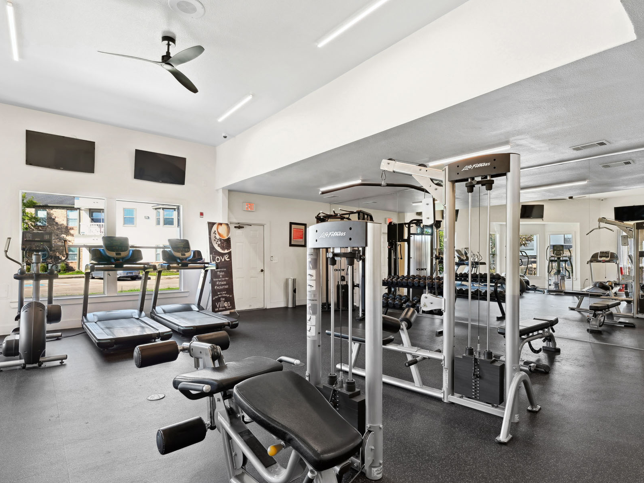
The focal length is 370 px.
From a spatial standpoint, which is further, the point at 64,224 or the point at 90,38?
the point at 64,224

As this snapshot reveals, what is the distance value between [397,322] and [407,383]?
58cm

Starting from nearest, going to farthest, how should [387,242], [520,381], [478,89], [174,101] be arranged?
[520,381]
[478,89]
[174,101]
[387,242]

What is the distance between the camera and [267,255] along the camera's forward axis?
8.53 meters

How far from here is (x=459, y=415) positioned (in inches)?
106

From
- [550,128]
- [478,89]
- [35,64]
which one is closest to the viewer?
[478,89]

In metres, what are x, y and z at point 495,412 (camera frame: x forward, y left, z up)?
(2.60, -1.26, -1.25)

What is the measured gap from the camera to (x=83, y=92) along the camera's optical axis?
5357 mm

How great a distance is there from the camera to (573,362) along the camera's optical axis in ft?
13.1

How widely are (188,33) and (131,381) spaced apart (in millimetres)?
3562

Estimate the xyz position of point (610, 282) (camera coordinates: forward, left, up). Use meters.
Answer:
(4.76, -3.84, -0.55)

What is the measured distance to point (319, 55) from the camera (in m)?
4.30

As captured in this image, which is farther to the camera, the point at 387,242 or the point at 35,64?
the point at 387,242

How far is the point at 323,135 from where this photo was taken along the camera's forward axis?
4.94 metres

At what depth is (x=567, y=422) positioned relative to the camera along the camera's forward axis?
255 centimetres

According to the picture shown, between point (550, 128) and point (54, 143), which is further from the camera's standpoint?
point (54, 143)

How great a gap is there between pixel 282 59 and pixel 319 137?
105cm

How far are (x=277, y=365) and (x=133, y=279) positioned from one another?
5.90 m

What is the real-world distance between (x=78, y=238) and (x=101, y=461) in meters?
5.25

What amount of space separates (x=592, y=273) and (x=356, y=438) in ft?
16.5

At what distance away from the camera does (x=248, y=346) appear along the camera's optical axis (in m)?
4.93

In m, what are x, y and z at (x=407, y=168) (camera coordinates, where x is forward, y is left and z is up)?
(3.42, -0.80, 0.67)

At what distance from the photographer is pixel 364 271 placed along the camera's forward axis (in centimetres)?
198
